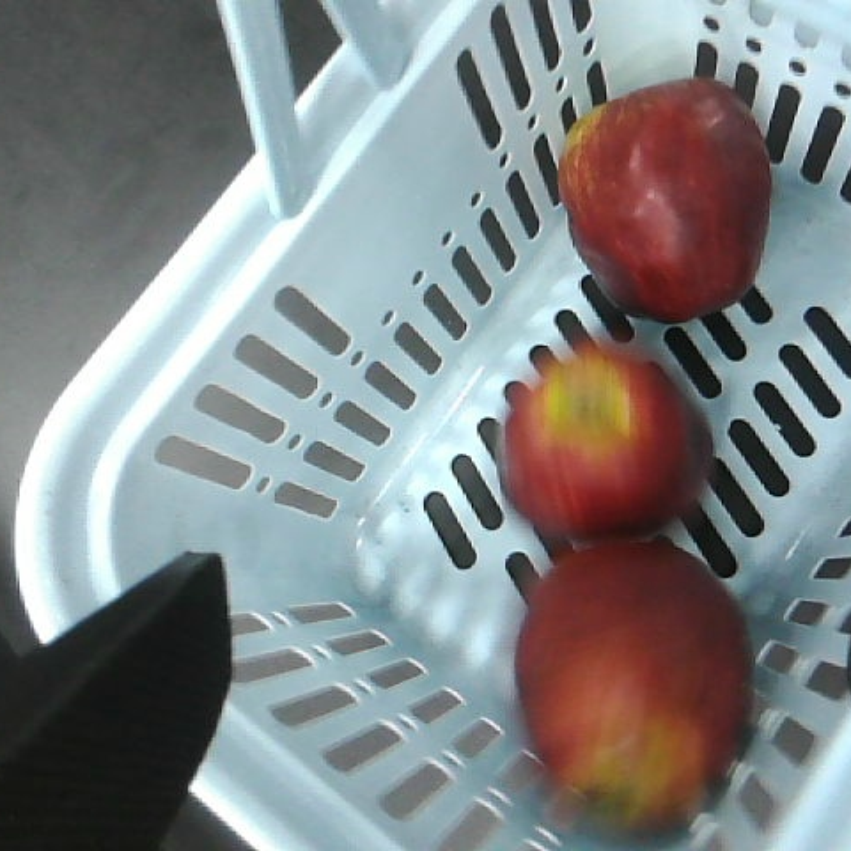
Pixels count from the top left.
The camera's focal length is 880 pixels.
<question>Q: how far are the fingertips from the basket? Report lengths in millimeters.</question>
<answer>approximately 172 mm</answer>
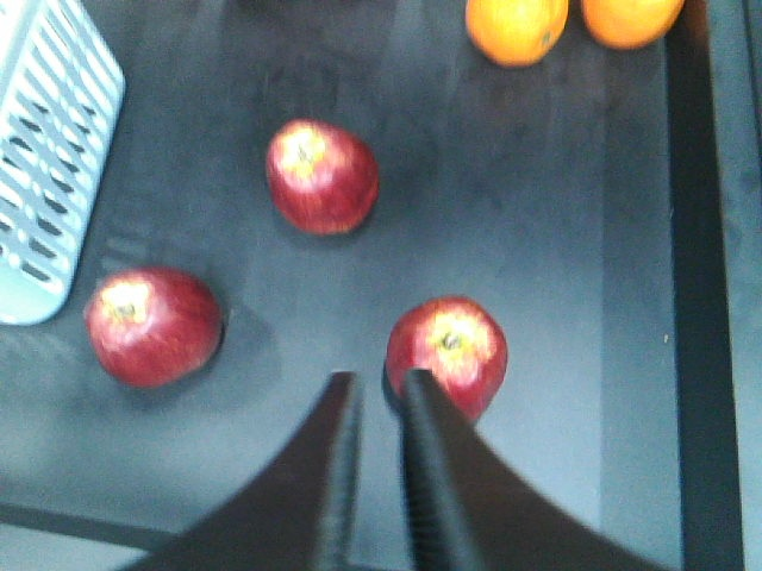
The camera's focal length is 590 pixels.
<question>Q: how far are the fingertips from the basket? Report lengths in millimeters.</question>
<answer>approximately 371 mm</answer>
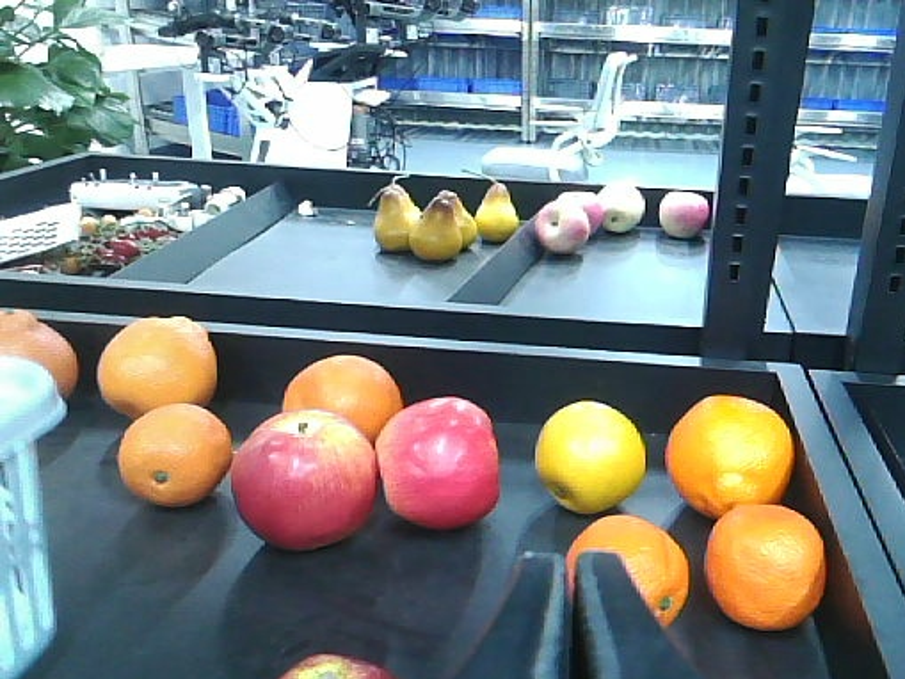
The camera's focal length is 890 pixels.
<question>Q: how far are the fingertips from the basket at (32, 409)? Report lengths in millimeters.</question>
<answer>approximately 412 mm</answer>
